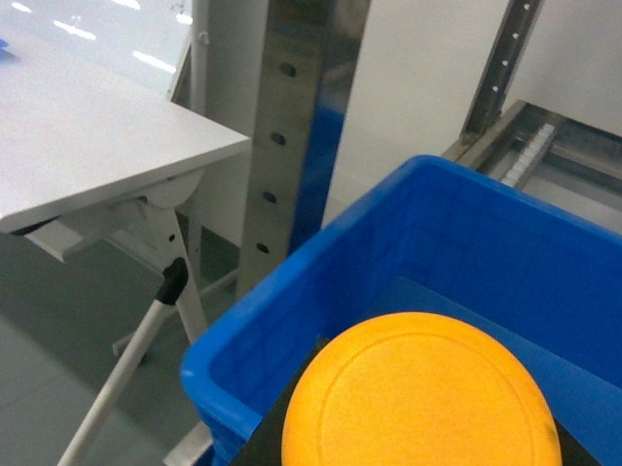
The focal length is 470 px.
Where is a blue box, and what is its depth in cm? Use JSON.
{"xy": [609, 320], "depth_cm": 44.0}
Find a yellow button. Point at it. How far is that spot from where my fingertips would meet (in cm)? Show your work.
Where the fingertips would meet: at (395, 357), depth ≈ 10.1 cm
Yellow button: at (418, 422), depth ≈ 6.5 cm
Forward = object depth − fingertip depth = 6.5 − 10.1 = -3.6 cm
Right of the fingertips ≈ 0.0 cm
Down from the fingertips ≈ 0.1 cm
Distance = √(forward² + right² + down²) = √((-3.6)² + 0.0² + 0.1²) = 3.6 cm
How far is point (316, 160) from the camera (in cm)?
35.2
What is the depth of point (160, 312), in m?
1.003
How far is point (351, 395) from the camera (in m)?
0.068
